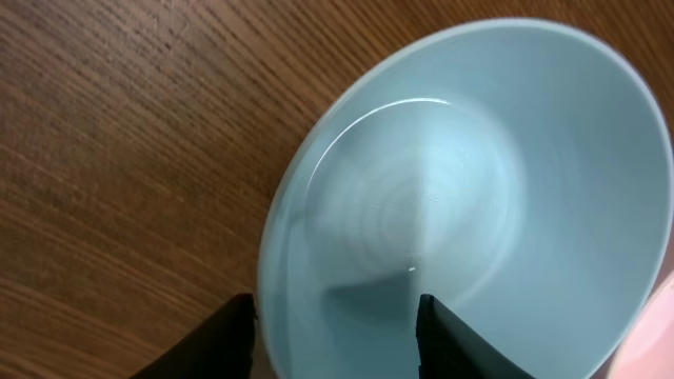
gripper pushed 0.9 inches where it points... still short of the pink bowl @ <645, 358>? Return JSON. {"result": true}
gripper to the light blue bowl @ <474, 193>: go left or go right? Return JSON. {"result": "right"}
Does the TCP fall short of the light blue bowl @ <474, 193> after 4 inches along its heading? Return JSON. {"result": false}
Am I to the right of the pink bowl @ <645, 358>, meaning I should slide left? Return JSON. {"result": false}
